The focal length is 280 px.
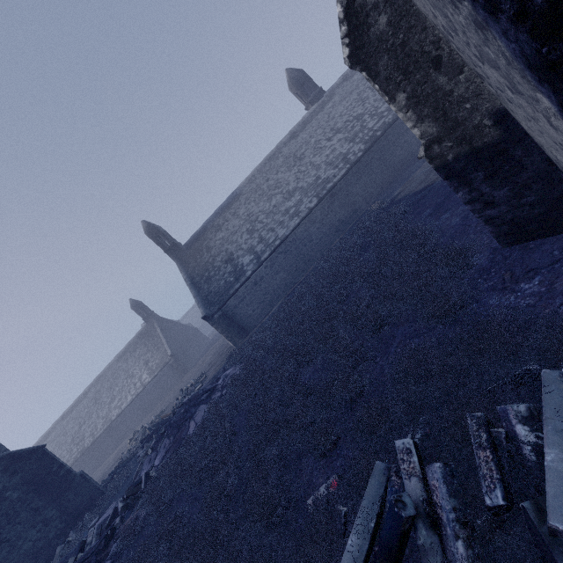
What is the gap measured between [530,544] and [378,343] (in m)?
3.65

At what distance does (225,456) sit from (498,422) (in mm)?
5961

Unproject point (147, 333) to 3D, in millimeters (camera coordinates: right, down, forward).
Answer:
(-19450, 7589, 40812)

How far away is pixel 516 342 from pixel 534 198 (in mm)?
2268

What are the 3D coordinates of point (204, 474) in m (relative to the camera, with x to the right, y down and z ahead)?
(-2.04, 5.11, 7.45)

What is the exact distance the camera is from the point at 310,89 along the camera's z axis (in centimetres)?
2647

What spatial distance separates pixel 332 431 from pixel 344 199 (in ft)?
58.9

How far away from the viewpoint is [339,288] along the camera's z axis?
1022cm

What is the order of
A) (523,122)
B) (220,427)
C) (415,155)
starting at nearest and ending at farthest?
(523,122) → (220,427) → (415,155)

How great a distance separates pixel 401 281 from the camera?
627cm

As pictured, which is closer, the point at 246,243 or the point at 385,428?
the point at 385,428

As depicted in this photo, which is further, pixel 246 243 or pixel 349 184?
pixel 246 243

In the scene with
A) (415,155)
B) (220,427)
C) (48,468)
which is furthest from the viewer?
(415,155)

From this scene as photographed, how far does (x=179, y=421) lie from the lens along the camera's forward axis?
43.8 ft

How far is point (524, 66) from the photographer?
5.09 ft

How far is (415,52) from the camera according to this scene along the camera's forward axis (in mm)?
3658

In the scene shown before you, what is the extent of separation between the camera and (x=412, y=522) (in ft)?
7.64

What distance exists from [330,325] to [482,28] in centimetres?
635

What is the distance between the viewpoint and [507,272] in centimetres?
445

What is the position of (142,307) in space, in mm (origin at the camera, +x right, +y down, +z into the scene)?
(-20410, 3823, 41469)

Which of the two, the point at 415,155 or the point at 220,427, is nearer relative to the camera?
the point at 220,427

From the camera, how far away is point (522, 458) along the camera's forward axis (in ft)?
7.59

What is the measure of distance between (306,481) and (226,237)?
67.3ft
